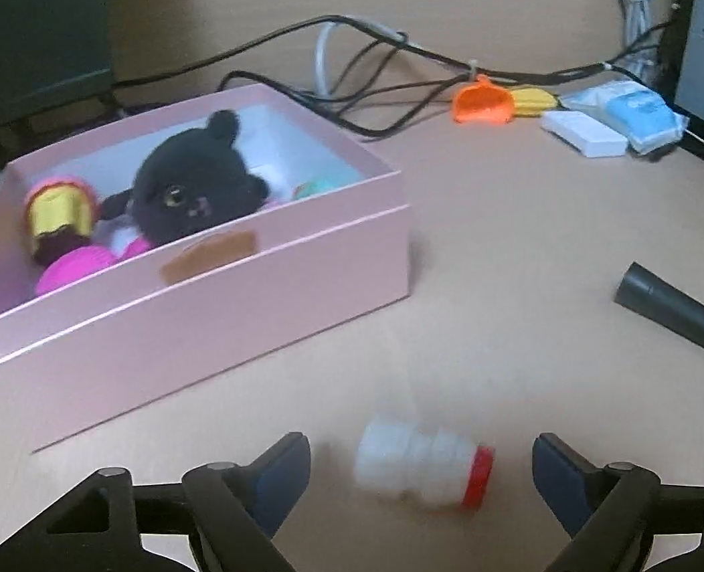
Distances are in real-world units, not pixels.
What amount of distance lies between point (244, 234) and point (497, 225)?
0.572 ft

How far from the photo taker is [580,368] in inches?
8.01

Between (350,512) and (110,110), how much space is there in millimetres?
432

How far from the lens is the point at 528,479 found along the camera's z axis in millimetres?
163

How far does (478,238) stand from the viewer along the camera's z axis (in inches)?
11.40

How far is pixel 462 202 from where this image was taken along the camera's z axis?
0.324 meters

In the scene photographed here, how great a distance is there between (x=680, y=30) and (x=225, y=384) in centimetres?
52.5

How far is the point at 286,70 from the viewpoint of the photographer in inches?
17.54

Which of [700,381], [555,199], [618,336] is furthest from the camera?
[555,199]

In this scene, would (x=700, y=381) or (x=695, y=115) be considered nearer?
(x=700, y=381)

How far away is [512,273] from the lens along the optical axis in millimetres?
261

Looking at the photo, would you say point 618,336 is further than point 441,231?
No

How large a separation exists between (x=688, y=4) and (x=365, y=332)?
1.539 ft

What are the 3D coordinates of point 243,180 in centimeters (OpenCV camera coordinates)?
(-5.9, -5.7, 26.1)

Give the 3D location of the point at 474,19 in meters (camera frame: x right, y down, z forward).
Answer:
(0.114, -0.271, 0.442)

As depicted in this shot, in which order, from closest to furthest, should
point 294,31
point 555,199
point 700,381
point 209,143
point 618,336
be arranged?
point 700,381
point 618,336
point 209,143
point 555,199
point 294,31

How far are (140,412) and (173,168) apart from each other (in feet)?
0.389

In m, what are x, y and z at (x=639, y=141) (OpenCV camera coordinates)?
(0.250, -0.134, 0.380)

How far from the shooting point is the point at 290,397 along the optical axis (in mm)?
201

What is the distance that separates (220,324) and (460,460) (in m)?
0.108

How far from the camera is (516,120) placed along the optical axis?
456 mm

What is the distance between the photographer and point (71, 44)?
10.94 inches
